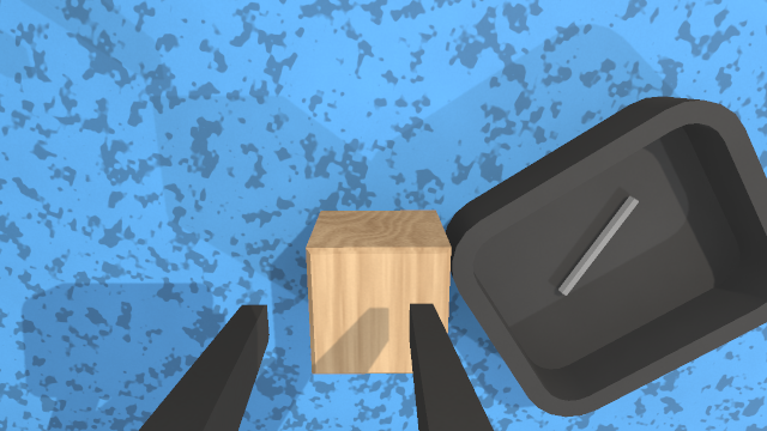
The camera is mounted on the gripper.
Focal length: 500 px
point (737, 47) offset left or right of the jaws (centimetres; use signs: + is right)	+13.4
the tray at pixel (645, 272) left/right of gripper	right
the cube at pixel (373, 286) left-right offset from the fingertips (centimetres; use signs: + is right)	+0.9
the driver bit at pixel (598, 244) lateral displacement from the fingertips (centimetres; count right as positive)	+9.2
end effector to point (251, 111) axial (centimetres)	6.5
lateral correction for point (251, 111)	left
